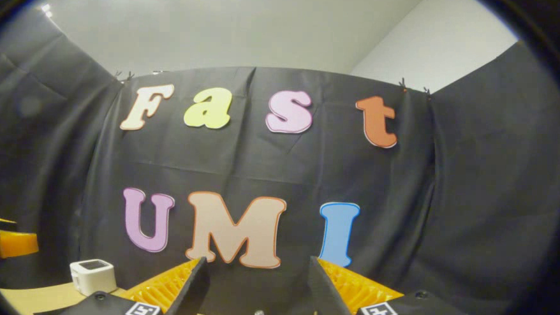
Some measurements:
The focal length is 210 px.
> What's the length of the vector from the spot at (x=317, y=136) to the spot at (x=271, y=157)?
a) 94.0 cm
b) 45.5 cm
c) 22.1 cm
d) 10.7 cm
c
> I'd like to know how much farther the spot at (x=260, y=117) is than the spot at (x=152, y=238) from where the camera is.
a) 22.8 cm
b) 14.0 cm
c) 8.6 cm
a
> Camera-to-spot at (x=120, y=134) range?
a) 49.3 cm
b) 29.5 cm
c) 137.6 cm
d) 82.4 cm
d
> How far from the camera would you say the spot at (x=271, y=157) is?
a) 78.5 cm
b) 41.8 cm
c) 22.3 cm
a
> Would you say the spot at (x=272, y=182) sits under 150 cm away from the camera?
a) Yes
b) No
a
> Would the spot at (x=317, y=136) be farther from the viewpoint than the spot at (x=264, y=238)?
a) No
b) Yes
b
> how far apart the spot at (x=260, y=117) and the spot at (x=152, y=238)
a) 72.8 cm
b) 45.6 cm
a
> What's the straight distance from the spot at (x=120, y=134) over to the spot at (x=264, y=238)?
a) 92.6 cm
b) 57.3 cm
a
